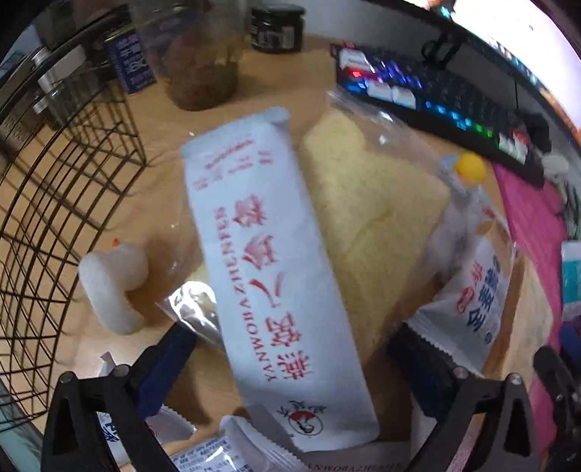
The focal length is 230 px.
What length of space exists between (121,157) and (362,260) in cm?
21.3

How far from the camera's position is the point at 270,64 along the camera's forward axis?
0.22 metres

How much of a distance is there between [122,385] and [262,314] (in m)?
0.06

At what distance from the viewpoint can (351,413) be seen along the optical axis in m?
0.07

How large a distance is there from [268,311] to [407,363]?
2.55 inches

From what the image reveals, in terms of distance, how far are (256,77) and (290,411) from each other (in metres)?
0.28

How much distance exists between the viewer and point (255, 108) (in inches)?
7.32

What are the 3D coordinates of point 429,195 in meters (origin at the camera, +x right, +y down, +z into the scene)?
(0.070, -0.021, 0.100)

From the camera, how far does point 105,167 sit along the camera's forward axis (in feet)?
0.52

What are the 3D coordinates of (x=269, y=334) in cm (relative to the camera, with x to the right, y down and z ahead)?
(-0.8, 3.7, 8.2)

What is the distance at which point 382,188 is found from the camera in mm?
101

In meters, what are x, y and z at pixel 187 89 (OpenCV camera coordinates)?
(-0.086, -0.125, 0.153)

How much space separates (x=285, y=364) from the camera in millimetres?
79

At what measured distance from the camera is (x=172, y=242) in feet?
0.45

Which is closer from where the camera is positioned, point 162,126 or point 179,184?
point 179,184

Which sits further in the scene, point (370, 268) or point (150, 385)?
point (370, 268)

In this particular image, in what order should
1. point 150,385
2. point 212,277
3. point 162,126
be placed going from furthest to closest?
point 162,126 > point 212,277 > point 150,385

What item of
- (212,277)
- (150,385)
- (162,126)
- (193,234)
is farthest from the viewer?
(162,126)

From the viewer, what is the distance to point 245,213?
8.8 cm

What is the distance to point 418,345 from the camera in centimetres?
7.8

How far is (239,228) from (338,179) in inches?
1.95

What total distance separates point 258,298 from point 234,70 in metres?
0.20

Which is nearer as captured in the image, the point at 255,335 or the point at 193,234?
the point at 255,335
